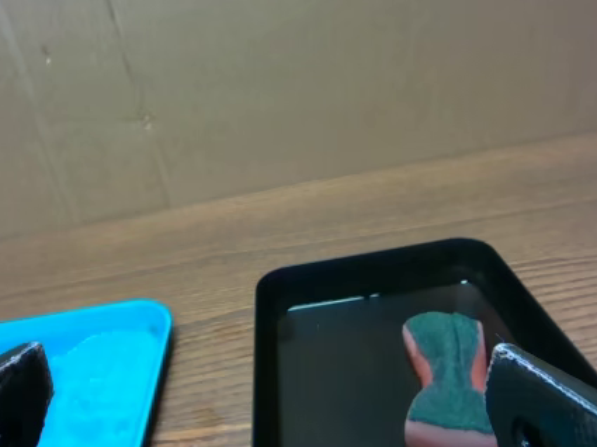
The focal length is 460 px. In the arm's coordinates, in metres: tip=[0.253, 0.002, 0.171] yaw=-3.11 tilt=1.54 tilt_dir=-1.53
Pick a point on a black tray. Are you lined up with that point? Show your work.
Black tray: pixel (336, 384)
Where the gripper would land if lowered vertically: below the picture
Offset right in the picture ≈ 0.012 m
Offset up in the picture ≈ 0.151 m
Picture right, in the arm's axes = (cos(yaw), sin(yaw)) = (cos(-3.11), sin(-3.11)) = (-1.000, -0.032)
Picture up, in the arm's axes = (-sin(yaw), cos(yaw)) = (0.032, -1.000)
Move = offset right × picture right + offset up × picture up = 0.012 × (-1.000, -0.032) + 0.151 × (0.032, -1.000) = (-0.007, -0.151) m
New position = tip + move = (0.253, 0.002) + (-0.007, -0.151) = (0.246, -0.149) m
Length of the move = √((-0.007)² + (-0.151)²) = 0.151 m
Lined up (within 0.02 m)? 0.151 ≥ 0.02, so no
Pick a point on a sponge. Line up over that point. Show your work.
Sponge: pixel (445, 426)
Where the gripper would land if lowered vertically: below the picture
Offset right in the picture ≈ 0.065 m
Offset up in the picture ≈ 0.093 m
Picture right, in the arm's axes = (cos(yaw), sin(yaw)) = (cos(-3.11), sin(-3.11)) = (-1.000, -0.032)
Picture up, in the arm's axes = (-sin(yaw), cos(yaw)) = (0.032, -1.000)
Move = offset right × picture right + offset up × picture up = 0.065 × (-1.000, -0.032) + 0.093 × (0.032, -1.000) = (-0.062, -0.095) m
New position = tip + move = (0.253, 0.002) + (-0.062, -0.095) = (0.191, -0.093) m
Length of the move = √((-0.062)² + (-0.095)²) = 0.113 m
Lined up to begin with (within 0.02 m)? 0.113 ≥ 0.02, so no
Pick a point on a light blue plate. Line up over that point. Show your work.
Light blue plate: pixel (106, 342)
Where the gripper would land if lowered vertically: below the picture
Offset right in the picture ≈ -0.183 m
Offset up in the picture ≈ 0.233 m
Picture right, in the arm's axes = (cos(yaw), sin(yaw)) = (cos(-3.11), sin(-3.11)) = (-1.000, -0.032)
Picture up, in the arm's axes = (-sin(yaw), cos(yaw)) = (0.032, -1.000)
Move = offset right × picture right + offset up × picture up = -0.183 × (-1.000, -0.032) + 0.233 × (0.032, -1.000) = (0.190, -0.227) m
New position = tip + move = (0.253, 0.002) + (0.190, -0.227) = (0.443, -0.225) m
Length of the move = √(0.190² + (-0.227)²) = 0.296 m
Lined up to begin with (within 0.02 m)? 0.296 ≥ 0.02, so no
